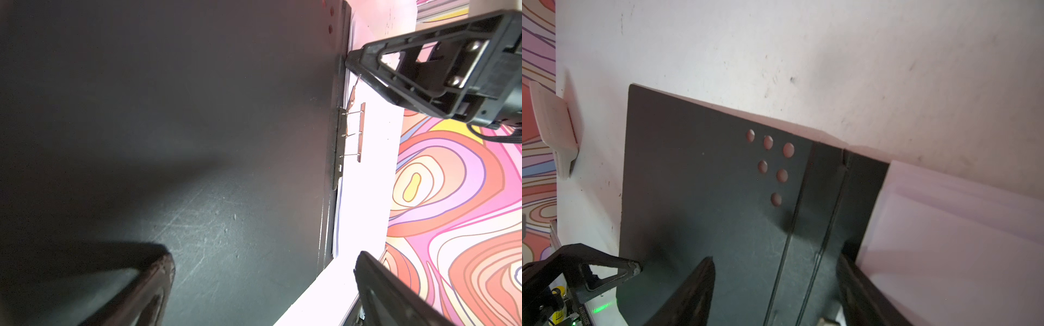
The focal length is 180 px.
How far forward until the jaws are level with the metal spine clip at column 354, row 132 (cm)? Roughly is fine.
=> Around 20 centimeters forward.
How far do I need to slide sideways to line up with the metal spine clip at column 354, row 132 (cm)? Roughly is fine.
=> I'd say 14 centimeters to the right.
